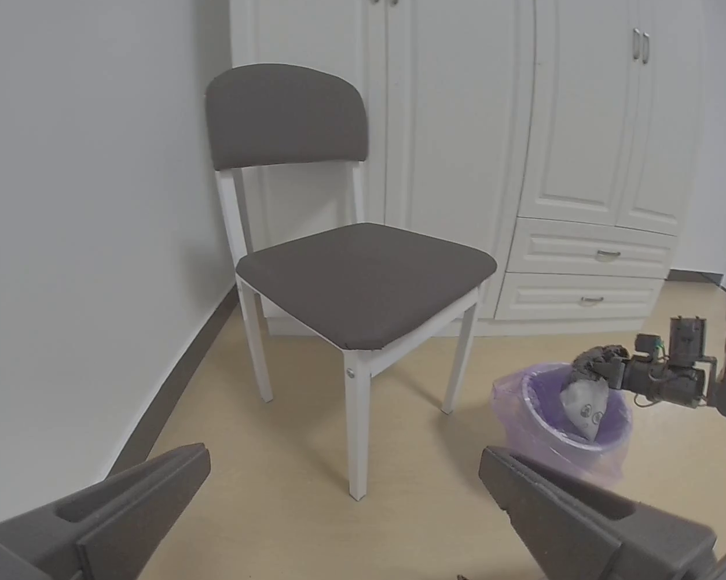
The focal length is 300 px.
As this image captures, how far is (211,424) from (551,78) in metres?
1.32

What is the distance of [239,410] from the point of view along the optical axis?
741 millimetres

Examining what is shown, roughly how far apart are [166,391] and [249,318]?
1.175 feet

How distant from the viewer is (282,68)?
508mm

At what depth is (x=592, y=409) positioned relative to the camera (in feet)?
1.40

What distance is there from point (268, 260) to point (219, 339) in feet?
2.15

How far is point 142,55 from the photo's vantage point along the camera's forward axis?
1.743ft

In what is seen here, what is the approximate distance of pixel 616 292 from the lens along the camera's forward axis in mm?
955

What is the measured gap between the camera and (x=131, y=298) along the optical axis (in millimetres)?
590

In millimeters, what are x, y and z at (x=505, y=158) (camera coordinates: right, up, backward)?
(402, 370, -761)

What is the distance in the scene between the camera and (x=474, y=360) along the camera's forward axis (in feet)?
3.10

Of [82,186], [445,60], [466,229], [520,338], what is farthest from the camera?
[520,338]

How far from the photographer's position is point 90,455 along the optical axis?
0.40 m

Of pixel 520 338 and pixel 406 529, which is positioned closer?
pixel 406 529

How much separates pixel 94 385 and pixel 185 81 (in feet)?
3.02

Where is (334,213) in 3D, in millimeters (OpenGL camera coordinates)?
(-79, 220, -834)

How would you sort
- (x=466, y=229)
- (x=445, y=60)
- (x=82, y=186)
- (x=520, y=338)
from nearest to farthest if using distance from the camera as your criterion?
1. (x=82, y=186)
2. (x=445, y=60)
3. (x=466, y=229)
4. (x=520, y=338)

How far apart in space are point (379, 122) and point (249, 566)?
1032 millimetres

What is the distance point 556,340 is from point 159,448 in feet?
4.42

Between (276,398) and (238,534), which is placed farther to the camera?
(276,398)

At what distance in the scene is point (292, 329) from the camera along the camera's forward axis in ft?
3.39

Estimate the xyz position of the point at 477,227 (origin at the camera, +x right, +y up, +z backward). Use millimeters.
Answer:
(341, 187, -858)

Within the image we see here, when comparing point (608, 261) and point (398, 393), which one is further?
point (608, 261)
